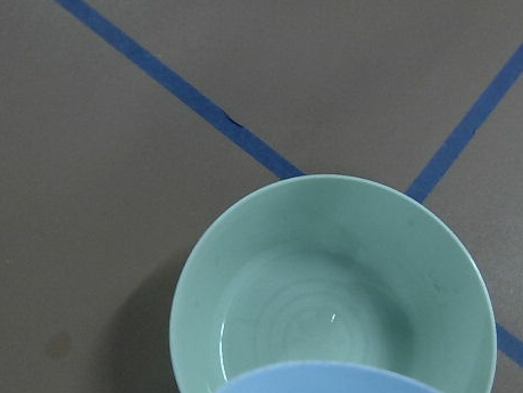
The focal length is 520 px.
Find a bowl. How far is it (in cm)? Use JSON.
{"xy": [322, 268], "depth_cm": 23.6}
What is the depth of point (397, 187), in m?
0.259
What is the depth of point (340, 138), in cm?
26.5
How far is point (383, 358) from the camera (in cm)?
22.7
